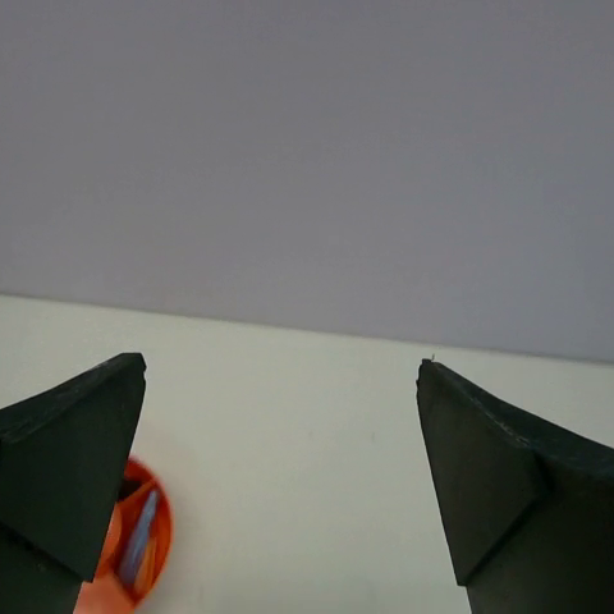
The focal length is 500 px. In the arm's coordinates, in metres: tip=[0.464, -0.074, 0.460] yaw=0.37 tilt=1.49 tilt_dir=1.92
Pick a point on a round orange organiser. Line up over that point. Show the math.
Round orange organiser: pixel (102, 595)
Spot straight below the gripper: (170, 566)
Gap right in the image: about -0.054 m
Gap up in the image: about -0.035 m
Image right, in the arm's axes = (cos(yaw), sin(yaw)) = (cos(0.37), sin(0.37)) = (0.932, 0.362)
Image up, in the arm's axes = (-sin(yaw), cos(yaw)) = (-0.362, 0.932)
Move = gap right * image right + gap up * image up = -0.054 * (0.932, 0.362) + (-0.035) * (-0.362, 0.932) = (-0.038, -0.052) m
New position = tip + move = (0.464, -0.074) + (-0.038, -0.052) = (0.426, -0.126) m
Length of the move = sqrt((-0.038)^2 + (-0.052)^2) = 0.064 m
Lined up before moving (within 0.02 m)? 0.064 >= 0.02, so no
